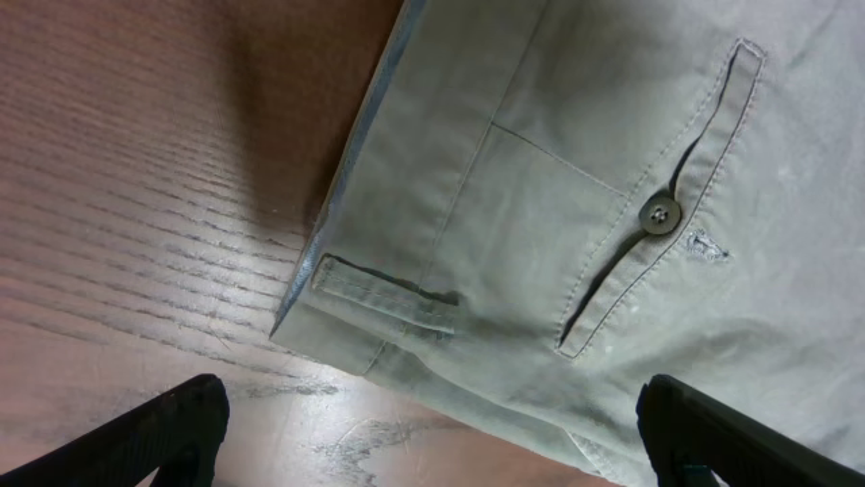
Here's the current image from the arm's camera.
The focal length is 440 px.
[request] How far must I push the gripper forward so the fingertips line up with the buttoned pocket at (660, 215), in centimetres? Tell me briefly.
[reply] 8.9 centimetres forward.
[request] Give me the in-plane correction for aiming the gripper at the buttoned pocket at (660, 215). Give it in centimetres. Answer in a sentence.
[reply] Go 8.9 centimetres to the right and 0.6 centimetres up.
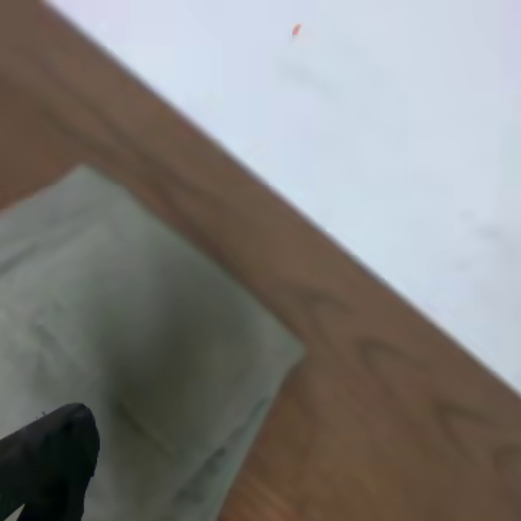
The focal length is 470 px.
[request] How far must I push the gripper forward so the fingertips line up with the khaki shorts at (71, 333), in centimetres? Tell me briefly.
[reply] 20.2 centimetres forward.
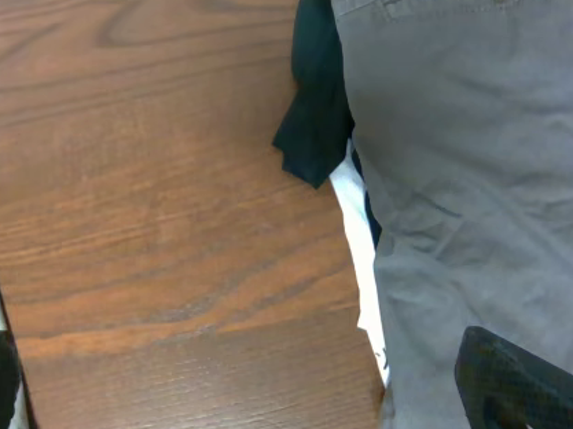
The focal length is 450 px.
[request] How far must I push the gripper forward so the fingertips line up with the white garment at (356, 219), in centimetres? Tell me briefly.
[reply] 19.0 centimetres forward.
